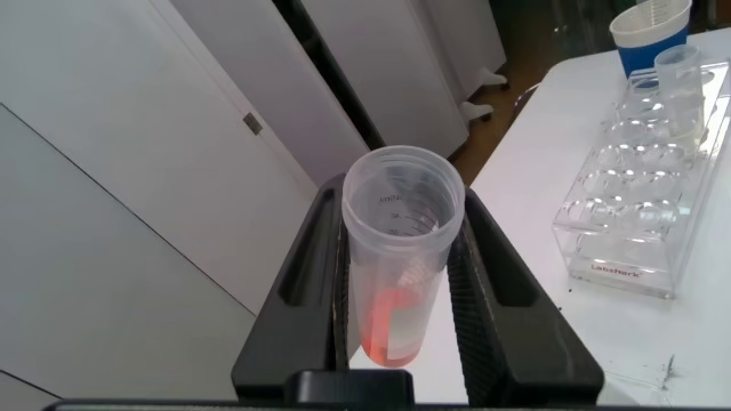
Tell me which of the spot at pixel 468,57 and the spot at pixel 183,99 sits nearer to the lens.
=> spot at pixel 183,99
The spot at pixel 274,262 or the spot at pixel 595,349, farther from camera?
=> spot at pixel 274,262
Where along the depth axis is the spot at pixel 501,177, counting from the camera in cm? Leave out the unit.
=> 50.3
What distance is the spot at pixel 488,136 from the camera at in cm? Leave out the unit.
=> 183.7
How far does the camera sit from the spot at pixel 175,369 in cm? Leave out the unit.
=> 99.3
